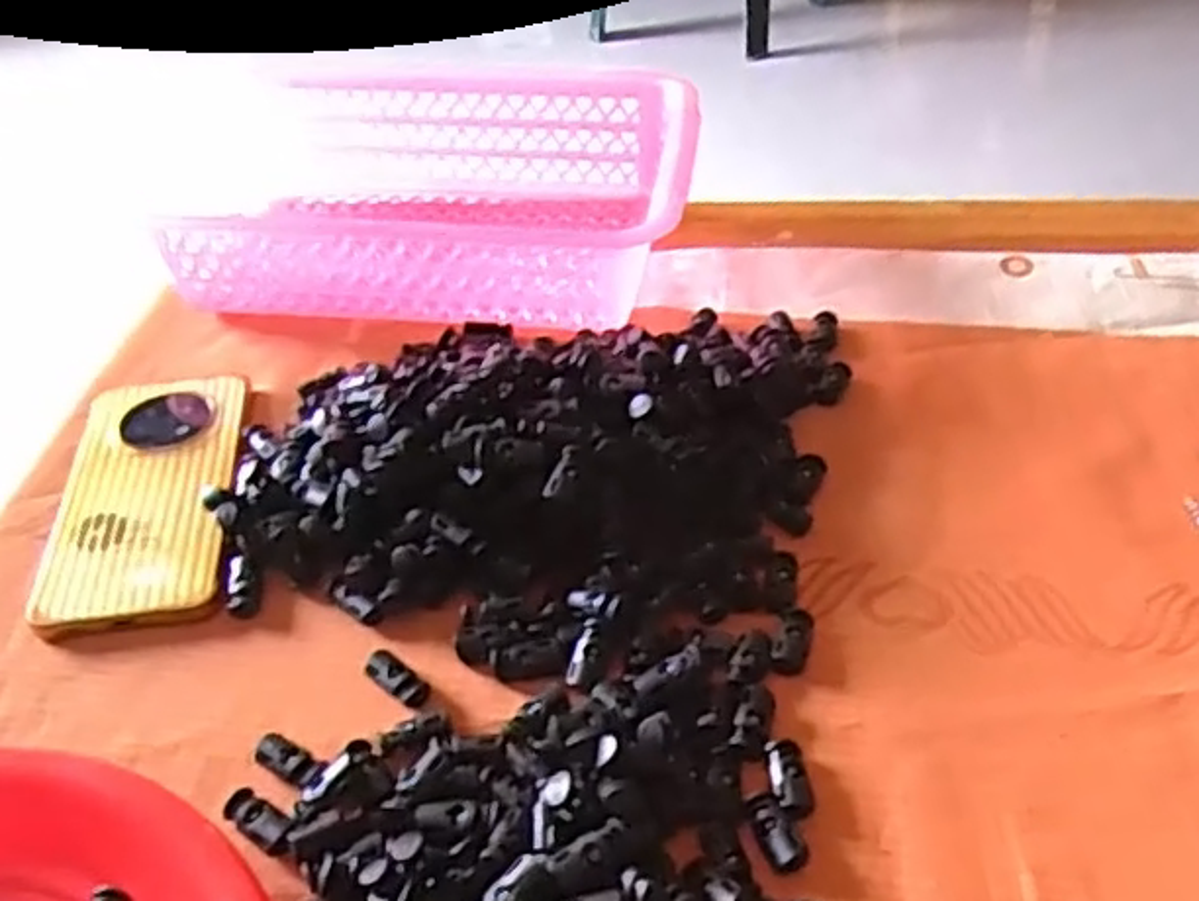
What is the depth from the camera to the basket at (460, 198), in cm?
66.2
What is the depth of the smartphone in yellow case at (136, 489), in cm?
51.2
